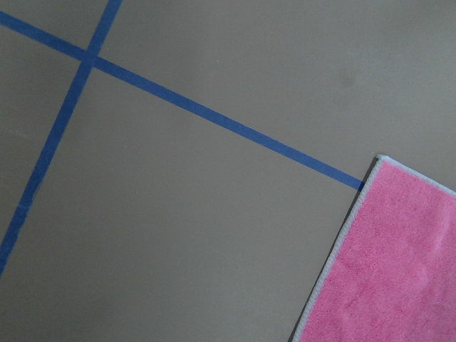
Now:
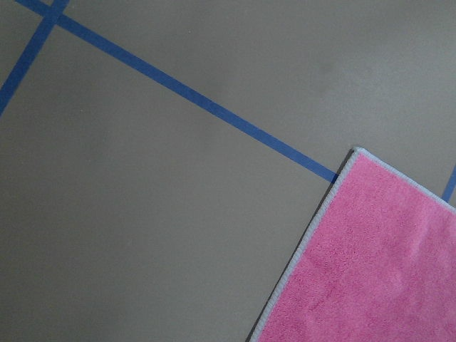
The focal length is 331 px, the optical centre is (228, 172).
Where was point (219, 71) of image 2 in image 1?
[248, 96]
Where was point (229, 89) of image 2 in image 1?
[259, 112]
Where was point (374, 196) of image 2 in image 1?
[398, 199]
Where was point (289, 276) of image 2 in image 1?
[324, 279]
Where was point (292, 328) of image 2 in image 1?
[329, 325]
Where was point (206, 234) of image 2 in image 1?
[247, 248]
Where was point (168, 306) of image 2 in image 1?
[217, 315]
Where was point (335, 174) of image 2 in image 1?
[361, 182]
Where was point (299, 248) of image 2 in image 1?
[332, 253]
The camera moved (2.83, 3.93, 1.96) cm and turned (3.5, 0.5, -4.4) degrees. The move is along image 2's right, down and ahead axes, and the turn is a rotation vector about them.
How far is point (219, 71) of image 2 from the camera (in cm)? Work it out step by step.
Match in image 1: (248, 96)
Lens distortion: small
With the camera's turn undone = (248, 96) rotated by (-3.5, -0.5, 4.4) degrees = (250, 119)
Parallax in y = 119 − 71 = 48 px
Pixels from centre = 119 − 172 = -53 px
Depth = (focal length × move down − pixels from centre × move ahead) / parallax = (331 × 3.93 − (-53) × 1.96) / 48 = (1300.83 − (-103.88)) / 48 = 1404.71 / 48 = 29.3 cm
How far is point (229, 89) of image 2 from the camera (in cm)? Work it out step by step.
Match in image 1: (259, 112)
Lens distortion: small
With the camera's turn undone = (259, 112) rotated by (-3.5, -0.5, 4.4) degrees = (260, 135)
Parallax in y = 135 − 89 = 46 px
Pixels from centre = 135 − 172 = -37 px
Depth = (focal length × move down − pixels from centre × move ahead) / parallax = (331 × 3.93 − (-37) × 1.96) / 46 = (1300.83 − (-72.52)) / 46 = 1373.35 / 46 = 29.9 cm
